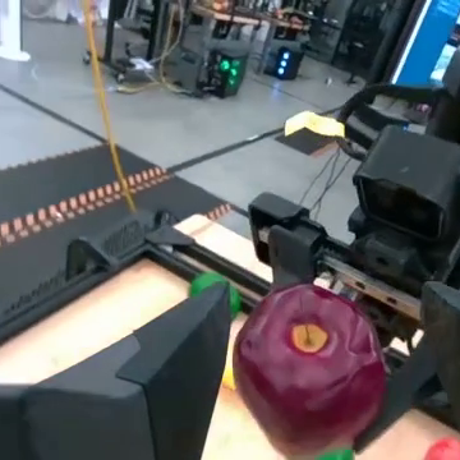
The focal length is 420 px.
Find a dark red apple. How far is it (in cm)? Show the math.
Pixel: (307, 355)
Opposite edges: (239, 393), (380, 346)
Apparent size = √((380 - 239)² + (393 - 346)²) = 149 px
Real size ≈ 6.0 cm
Depth = focal length × real size / apparent size = 420 × 6.0 / 149 = 16.9 cm
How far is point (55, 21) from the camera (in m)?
4.988
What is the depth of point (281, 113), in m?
4.614
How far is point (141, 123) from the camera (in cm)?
322.3
